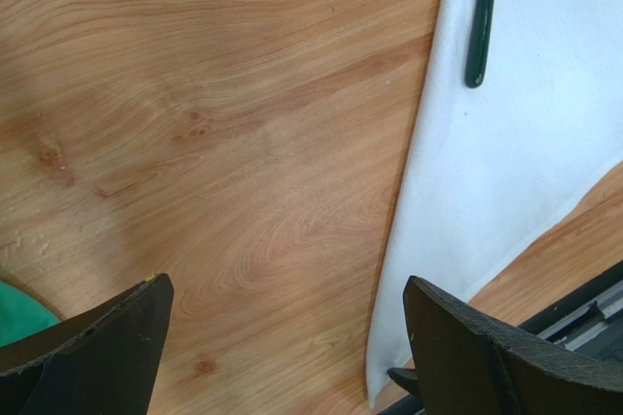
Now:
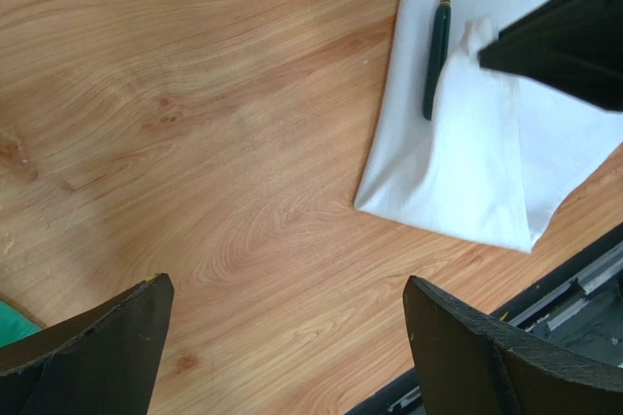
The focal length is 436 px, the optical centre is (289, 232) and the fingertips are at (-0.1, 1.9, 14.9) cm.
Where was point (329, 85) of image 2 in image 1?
[352, 104]
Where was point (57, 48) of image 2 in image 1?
[98, 63]
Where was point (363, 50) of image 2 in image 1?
[386, 71]
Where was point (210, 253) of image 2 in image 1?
[231, 262]
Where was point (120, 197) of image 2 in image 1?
[149, 205]
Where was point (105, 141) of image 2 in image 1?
[138, 151]
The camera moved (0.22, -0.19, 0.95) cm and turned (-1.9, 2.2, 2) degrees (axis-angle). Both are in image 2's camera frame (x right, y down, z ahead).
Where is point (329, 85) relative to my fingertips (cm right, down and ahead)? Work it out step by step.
In image 1: (352, 104)
Lens distortion: small
With the camera's turn undone = (352, 104) rotated by (1.9, -2.2, -2) degrees = (331, 87)
Disparity in x = 331 - 329 = 2 px, too small to triangulate
Depth by eye ≈ 30.7 cm
Right of the camera = (x - centre x) * depth / focal length = (329 - 289) * 30.7 / 436 = 2.8 cm
Down from the camera = (y - centre y) * depth / focal length = (85 - 232) * 30.7 / 436 = -10.4 cm
Offset = (right, down, depth) - fingertips = (2.8, -10.4, 30.7) - (-0.1, 1.9, 14.9) = (2.9, -12.3, 15.8) cm
Would the fingertips close on that exact spot? no
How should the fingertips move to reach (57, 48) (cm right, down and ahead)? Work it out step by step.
In image 1: (98, 63)
Lens distortion: small
With the camera's turn undone = (98, 63) rotated by (1.9, -2.2, -2) degrees = (69, 50)
Disparity in x = 69 - 57 = 12 px
Pixels from centre = 69 - 289 = -220 px
Depth = (focal length * move right - pixels from centre * move ahead) / disparity = (436 * 0.22 - (-220) * 0.95) / 12 = (95.92 - (-209)) / 12 = 304.92 / 12 = 25.4 cm
Right of the camera ≈ -13.7 cm
Down from the camera ≈ -10.9 cm
Offset = (right, down, depth) - fingertips = (-13.7, -10.9, 25.4) - (-0.1, 1.9, 14.9) = (-13.6, -12.8, 10.5) cm
Would the fingertips close on that exact spot? no
